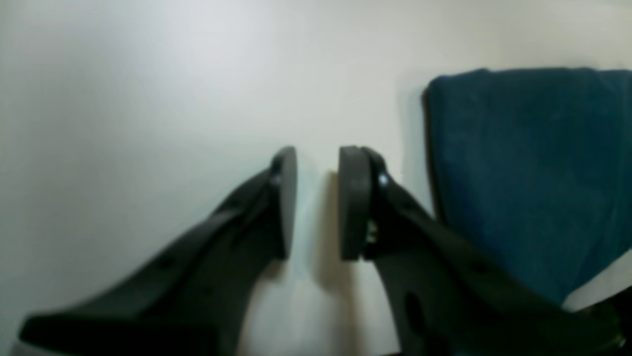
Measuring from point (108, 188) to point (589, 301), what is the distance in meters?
0.323

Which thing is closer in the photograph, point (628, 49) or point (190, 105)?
point (190, 105)

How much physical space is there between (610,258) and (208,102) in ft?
0.990

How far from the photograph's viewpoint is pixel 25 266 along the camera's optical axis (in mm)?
94

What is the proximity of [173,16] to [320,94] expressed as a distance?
0.227 feet

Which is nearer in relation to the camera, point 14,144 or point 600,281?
point 14,144

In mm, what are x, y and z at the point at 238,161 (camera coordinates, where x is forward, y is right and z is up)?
(118, -36, 9)

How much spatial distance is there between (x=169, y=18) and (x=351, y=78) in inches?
3.28

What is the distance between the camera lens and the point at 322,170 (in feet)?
0.430

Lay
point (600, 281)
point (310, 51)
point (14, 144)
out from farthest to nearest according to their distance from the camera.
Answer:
point (600, 281) > point (310, 51) > point (14, 144)

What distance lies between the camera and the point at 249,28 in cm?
12.0

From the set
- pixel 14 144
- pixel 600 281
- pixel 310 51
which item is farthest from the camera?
pixel 600 281

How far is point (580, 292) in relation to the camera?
0.201m

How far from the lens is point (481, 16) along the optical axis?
0.165m

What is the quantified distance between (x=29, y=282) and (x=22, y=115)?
6.0 cm

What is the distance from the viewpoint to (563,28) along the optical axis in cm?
19.1

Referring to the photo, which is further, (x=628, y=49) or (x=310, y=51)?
(x=628, y=49)

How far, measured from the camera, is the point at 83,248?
100 millimetres

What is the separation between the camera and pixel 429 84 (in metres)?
0.151

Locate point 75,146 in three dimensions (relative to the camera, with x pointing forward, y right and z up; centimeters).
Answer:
(9.8, -9.1, 1.3)

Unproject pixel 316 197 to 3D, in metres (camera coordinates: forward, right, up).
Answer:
(0.130, -0.002, -0.008)

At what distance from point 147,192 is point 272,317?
3.02 inches

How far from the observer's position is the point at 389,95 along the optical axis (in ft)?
0.472
